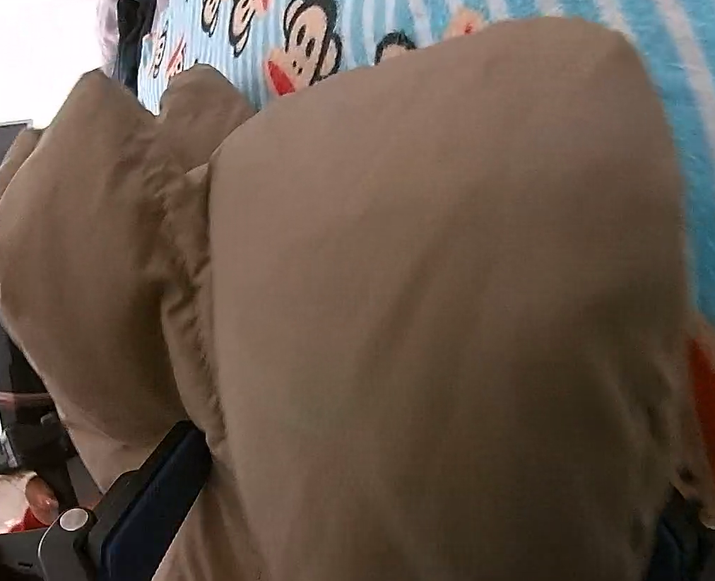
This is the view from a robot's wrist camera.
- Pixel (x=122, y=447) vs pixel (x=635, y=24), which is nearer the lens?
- Pixel (x=635, y=24).
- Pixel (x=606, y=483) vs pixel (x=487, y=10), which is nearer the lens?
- Pixel (x=606, y=483).
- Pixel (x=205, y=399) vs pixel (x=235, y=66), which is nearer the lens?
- Pixel (x=205, y=399).
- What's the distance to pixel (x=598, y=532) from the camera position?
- 6.0 cm.
